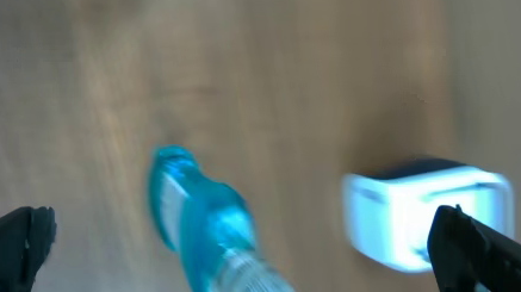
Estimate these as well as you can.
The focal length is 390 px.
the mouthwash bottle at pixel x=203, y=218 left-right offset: left by 1.9 centimeters
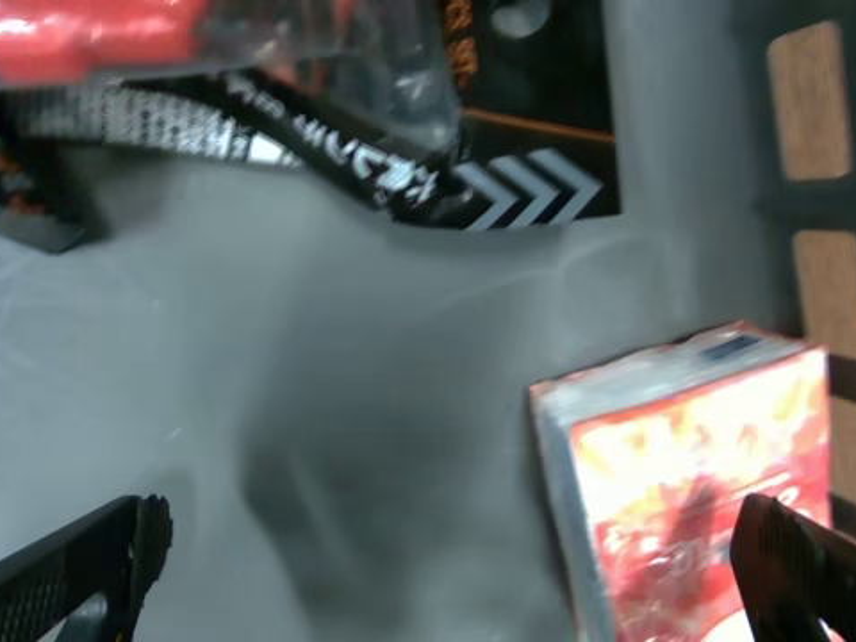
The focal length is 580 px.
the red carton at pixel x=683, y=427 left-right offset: right by 4.5 centimeters
